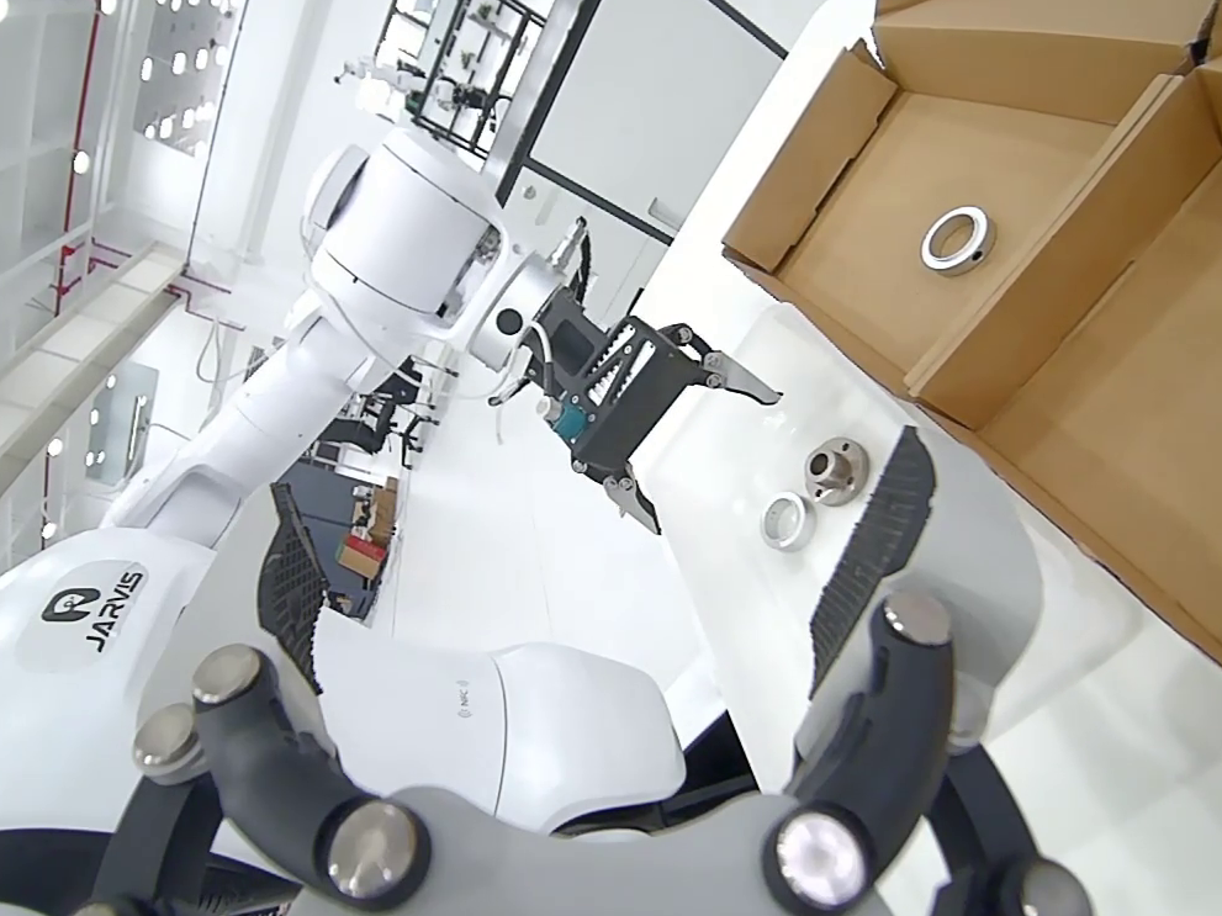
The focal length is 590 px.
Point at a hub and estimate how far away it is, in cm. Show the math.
Location: (832, 469)
Edge pixels: (837, 438), (837, 506)
Size in the image = 506 - 438 = 68 px
Physical size ≈ 5.4 cm
Distance from the camera = focal length · physical size / size in the image = 590 · 5.4 / 68 = 46.9 cm
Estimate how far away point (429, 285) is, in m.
0.344
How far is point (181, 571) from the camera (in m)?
0.457
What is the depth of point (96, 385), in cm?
502.9
